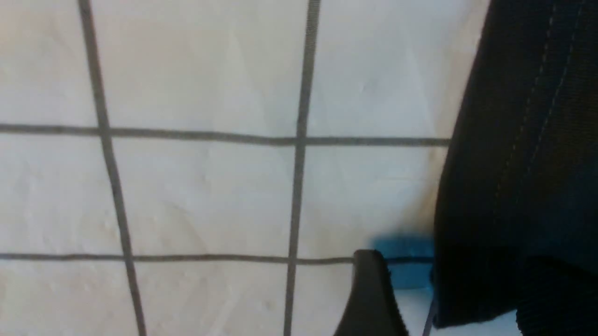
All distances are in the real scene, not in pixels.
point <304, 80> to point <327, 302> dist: 75 mm
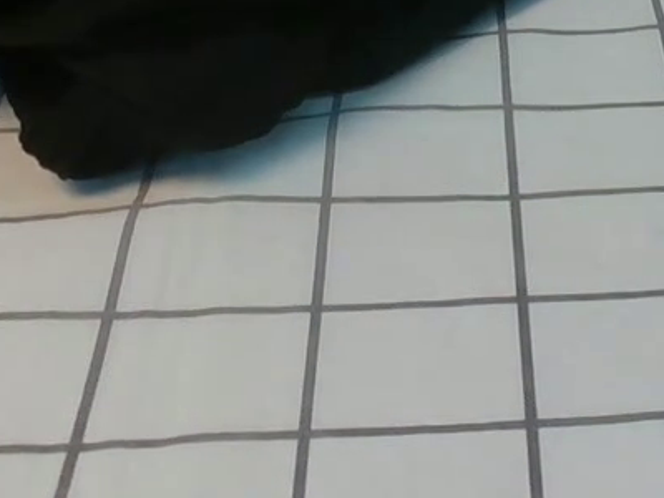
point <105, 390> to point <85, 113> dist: 79 mm
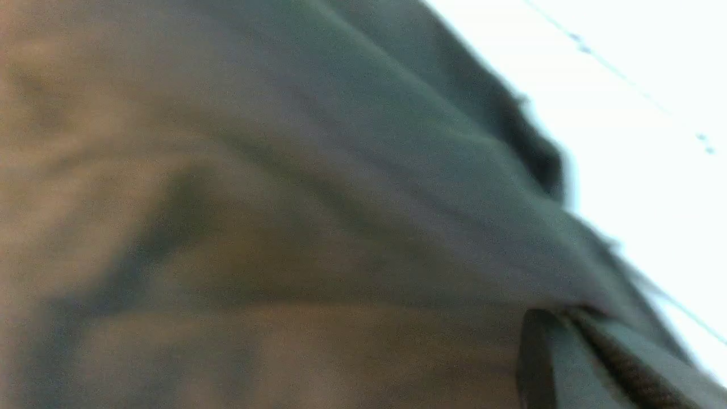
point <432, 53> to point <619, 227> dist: 71 mm
